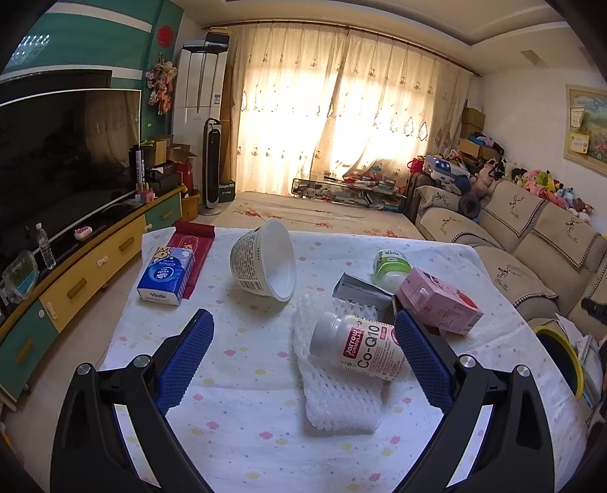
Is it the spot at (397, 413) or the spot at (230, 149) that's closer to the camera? spot at (397, 413)
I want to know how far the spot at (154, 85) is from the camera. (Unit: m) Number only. 1.41
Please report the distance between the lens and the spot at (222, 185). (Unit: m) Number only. 2.47
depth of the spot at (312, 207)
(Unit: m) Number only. 2.24
